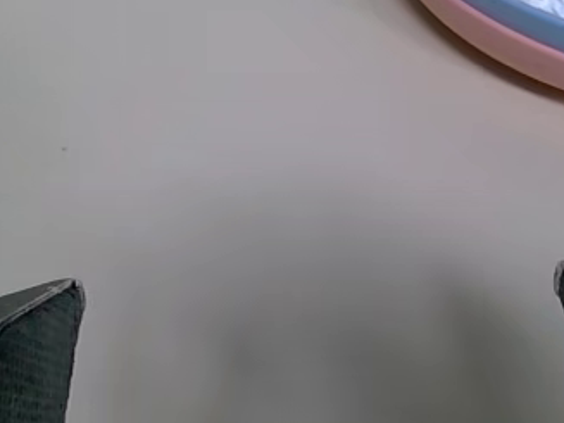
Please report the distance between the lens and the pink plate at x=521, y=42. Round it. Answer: 23 cm
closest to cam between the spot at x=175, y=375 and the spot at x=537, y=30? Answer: the spot at x=175, y=375
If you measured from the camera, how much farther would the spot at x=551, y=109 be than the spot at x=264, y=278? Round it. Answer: 5 cm
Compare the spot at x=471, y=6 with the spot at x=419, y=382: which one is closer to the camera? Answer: the spot at x=419, y=382
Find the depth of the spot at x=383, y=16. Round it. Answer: 27 cm
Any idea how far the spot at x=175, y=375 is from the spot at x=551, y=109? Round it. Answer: 16 cm
